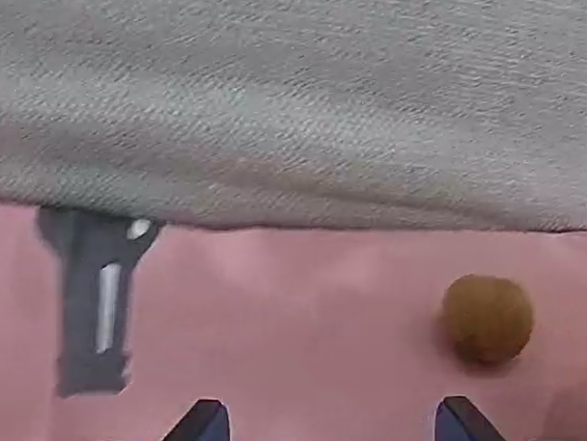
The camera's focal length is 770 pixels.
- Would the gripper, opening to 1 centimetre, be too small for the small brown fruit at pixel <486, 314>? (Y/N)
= Y
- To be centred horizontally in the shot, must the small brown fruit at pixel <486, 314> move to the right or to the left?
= left
